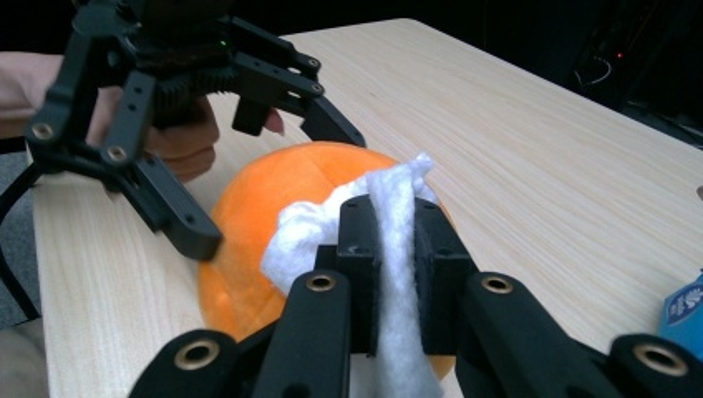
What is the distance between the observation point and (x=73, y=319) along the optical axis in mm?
209

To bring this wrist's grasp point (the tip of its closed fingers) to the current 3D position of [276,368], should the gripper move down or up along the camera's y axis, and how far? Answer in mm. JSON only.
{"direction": "down", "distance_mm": 16}

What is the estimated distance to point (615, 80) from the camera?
5.135 ft

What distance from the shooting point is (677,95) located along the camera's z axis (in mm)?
1576

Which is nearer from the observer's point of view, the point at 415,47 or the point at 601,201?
the point at 601,201

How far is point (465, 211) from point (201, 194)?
0.714ft

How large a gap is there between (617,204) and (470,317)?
336 mm

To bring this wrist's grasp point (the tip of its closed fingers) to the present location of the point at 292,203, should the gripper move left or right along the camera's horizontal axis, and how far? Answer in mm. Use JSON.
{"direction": "left", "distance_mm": 27}

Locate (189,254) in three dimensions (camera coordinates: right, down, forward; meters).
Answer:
(-0.060, 0.021, 0.134)

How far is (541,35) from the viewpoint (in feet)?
4.947

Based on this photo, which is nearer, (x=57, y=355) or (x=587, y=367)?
(x=587, y=367)

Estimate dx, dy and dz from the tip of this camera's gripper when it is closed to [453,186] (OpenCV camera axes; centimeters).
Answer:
(8.3, -1.8, 21.0)

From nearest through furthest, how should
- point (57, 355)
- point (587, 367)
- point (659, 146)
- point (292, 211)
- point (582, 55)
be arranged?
1. point (587, 367)
2. point (292, 211)
3. point (57, 355)
4. point (659, 146)
5. point (582, 55)

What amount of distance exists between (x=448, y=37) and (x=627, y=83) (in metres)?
1.222

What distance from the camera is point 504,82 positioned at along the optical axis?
0.497 metres

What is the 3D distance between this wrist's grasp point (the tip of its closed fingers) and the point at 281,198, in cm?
3.2

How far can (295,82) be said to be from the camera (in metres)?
0.188

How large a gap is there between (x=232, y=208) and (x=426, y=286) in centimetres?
7.3

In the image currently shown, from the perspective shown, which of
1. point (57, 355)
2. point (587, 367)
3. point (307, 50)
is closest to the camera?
point (587, 367)

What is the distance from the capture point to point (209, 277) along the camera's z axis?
0.123m

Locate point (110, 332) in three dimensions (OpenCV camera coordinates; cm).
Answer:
(-13.8, 7.7, 20.5)

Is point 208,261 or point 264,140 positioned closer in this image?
point 208,261

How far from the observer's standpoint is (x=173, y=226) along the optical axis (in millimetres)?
132

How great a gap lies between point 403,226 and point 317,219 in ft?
0.076

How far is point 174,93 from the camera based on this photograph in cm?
16.2

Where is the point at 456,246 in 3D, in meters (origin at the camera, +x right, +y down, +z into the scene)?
(0.022, 0.010, 0.076)
